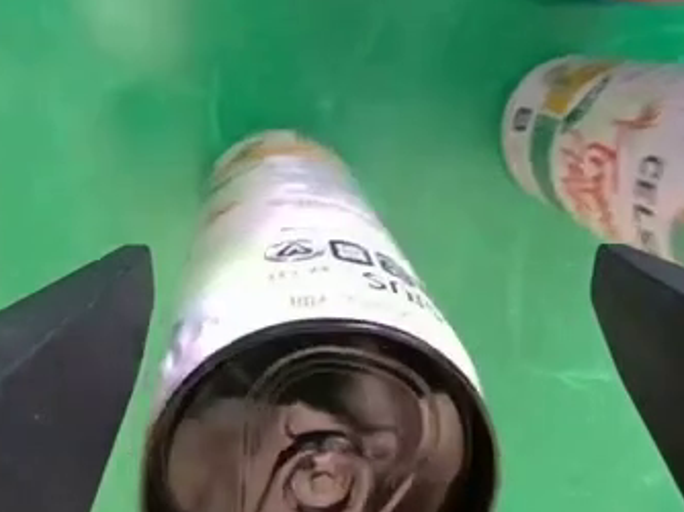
From the hand's current position, the canned beverage at <322, 429> is to the left.
From where the picture was taken, the canned beverage at <322, 429> is about 10 centimeters away.
